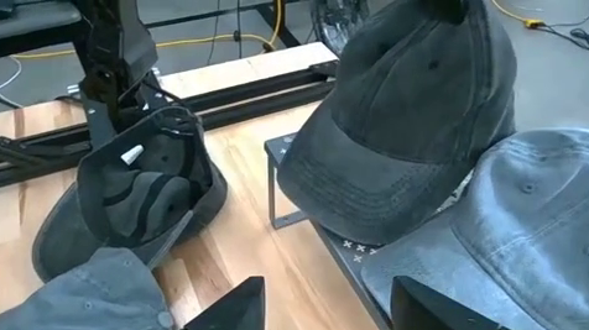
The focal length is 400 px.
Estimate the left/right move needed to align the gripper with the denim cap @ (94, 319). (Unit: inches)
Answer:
Left by 8.1 in
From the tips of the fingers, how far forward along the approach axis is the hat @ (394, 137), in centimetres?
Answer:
About 25.4 cm
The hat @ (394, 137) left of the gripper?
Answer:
No
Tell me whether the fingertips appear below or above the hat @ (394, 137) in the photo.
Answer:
Below
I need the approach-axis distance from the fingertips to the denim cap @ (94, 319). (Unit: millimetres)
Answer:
About 230 mm
